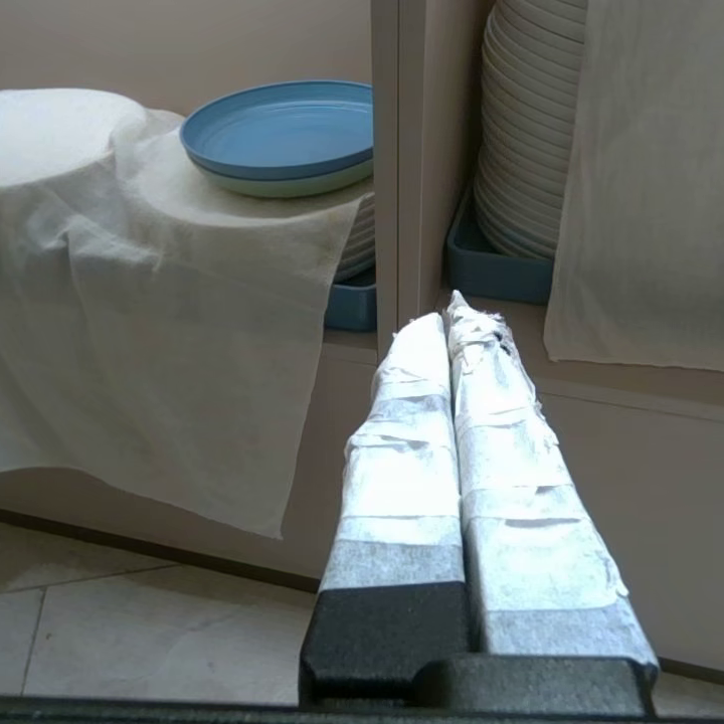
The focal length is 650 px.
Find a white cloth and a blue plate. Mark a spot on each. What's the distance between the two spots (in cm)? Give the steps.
White cloth: pixel (35, 305), depth: about 53.5 cm
Blue plate: pixel (282, 132), depth: about 58.0 cm
Difference in the image plane: about 25.2 cm
Depth difference = 58.0 - 53.5 = 4.5 cm
Straight-line distance = sqrt(difference in the image plane^2 + depth difference^2) = sqrt(25.2^2 + 4.5^2) = 25.6 cm
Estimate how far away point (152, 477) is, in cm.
59.2
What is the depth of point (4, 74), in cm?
77.3
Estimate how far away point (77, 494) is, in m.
0.769
